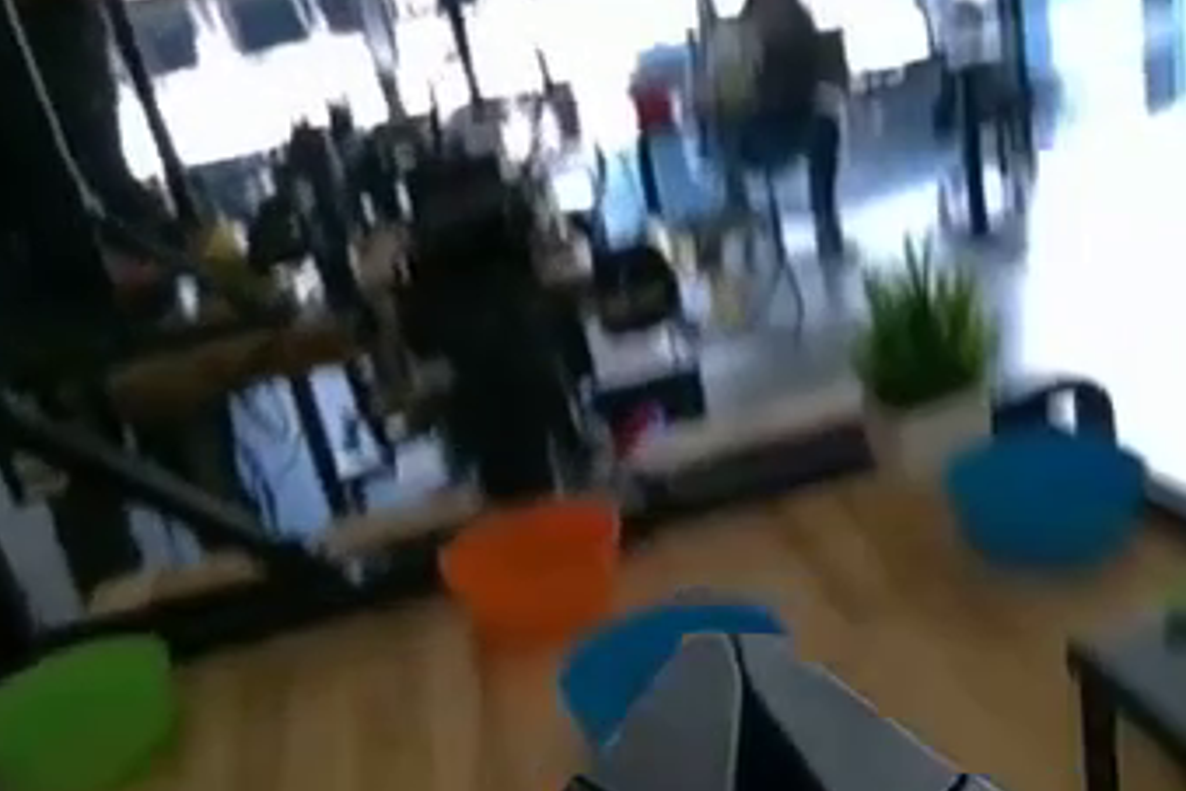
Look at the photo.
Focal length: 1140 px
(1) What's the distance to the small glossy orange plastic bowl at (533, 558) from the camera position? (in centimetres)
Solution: 73.8 centimetres
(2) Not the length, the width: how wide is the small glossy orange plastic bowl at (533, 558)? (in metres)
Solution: 0.113 metres
